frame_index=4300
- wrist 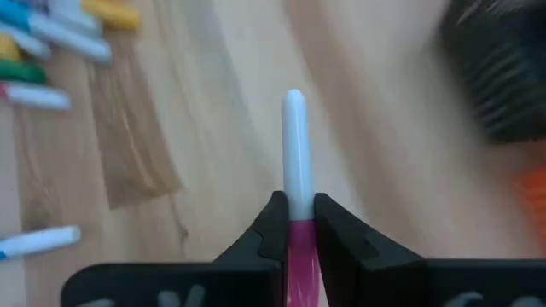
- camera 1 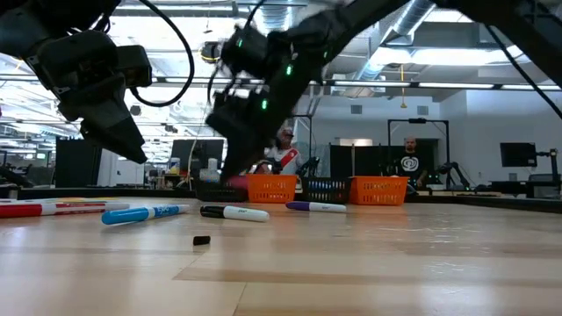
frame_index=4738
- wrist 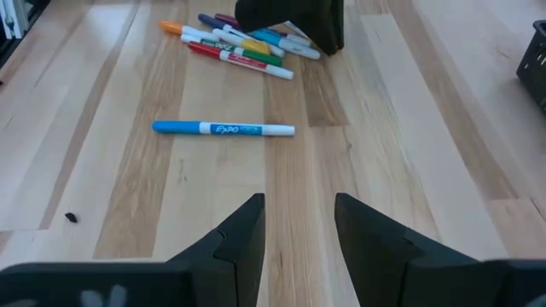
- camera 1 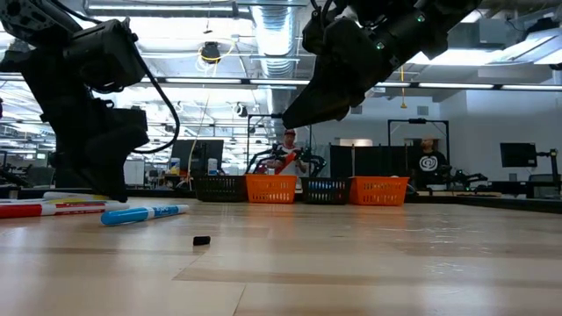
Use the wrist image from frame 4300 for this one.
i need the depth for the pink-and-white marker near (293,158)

About 11.1 cm

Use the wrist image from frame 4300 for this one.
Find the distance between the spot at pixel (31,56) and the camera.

About 16.7 cm

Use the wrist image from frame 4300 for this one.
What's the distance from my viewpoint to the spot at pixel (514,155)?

About 17.0 cm

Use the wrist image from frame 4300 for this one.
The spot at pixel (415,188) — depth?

About 16.0 cm

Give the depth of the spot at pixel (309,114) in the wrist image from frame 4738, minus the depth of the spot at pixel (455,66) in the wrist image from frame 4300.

10.2 cm

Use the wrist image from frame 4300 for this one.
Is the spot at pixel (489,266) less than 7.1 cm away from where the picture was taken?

Yes

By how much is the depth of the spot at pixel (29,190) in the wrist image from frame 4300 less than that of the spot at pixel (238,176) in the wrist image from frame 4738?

9.6 cm

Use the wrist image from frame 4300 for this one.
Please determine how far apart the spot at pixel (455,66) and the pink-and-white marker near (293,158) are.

About 13.8 cm

